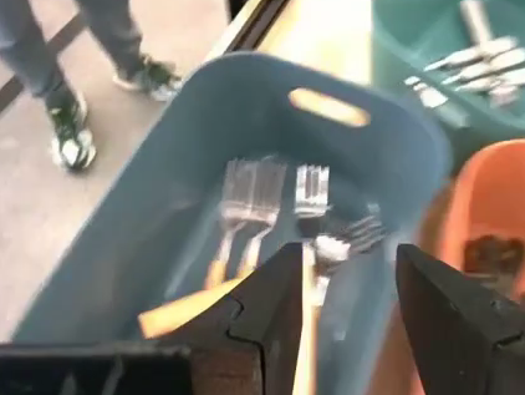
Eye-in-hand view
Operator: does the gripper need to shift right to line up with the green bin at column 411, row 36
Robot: yes
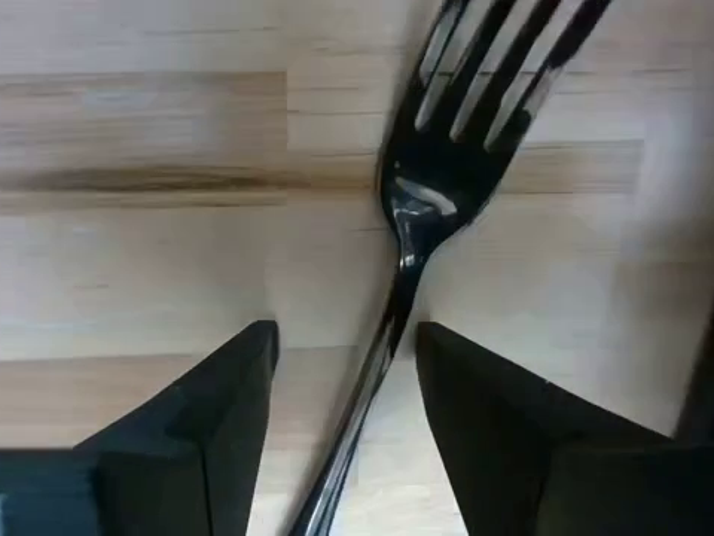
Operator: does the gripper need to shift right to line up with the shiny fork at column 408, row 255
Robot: yes
